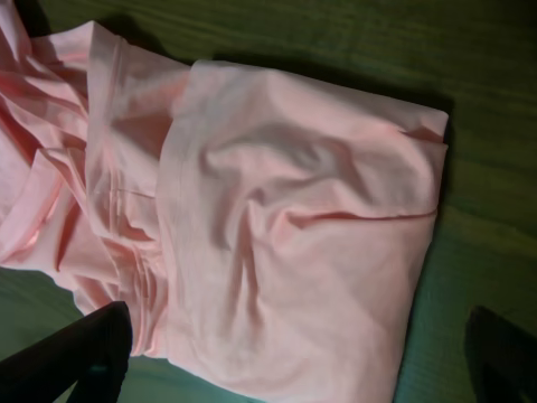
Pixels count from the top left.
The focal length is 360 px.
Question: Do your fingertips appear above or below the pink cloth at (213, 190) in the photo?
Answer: In the photo, the fingertips are below the pink cloth at (213, 190).

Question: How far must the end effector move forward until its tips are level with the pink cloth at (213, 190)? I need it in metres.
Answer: About 0.125 metres along the axis.

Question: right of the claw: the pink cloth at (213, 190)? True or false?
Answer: false

